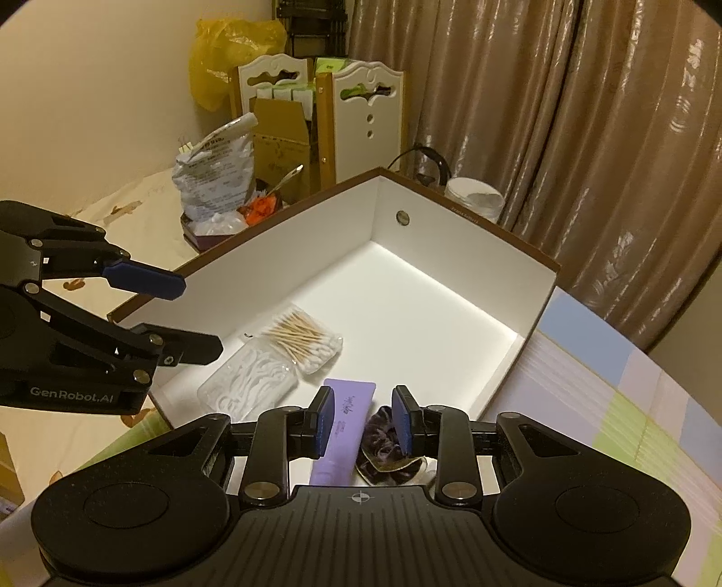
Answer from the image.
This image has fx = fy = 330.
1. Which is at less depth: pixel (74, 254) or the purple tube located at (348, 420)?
Out of pixel (74, 254) and the purple tube located at (348, 420), closest to the camera is pixel (74, 254).
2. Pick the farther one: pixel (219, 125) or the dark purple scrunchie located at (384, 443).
Comparing how far pixel (219, 125) and the dark purple scrunchie located at (384, 443) are from the camera, the farther is pixel (219, 125).
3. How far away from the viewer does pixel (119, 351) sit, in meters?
The distance between the lens and pixel (119, 351) is 0.108 meters.
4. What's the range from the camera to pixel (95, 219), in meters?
Seen from the camera, pixel (95, 219) lies at a depth of 0.960 meters.
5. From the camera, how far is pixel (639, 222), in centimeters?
The range from the camera to pixel (639, 222) is 90.1 centimeters.
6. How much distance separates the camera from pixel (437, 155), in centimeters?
Pixel (437, 155) appears at a camera distance of 79.9 centimeters.
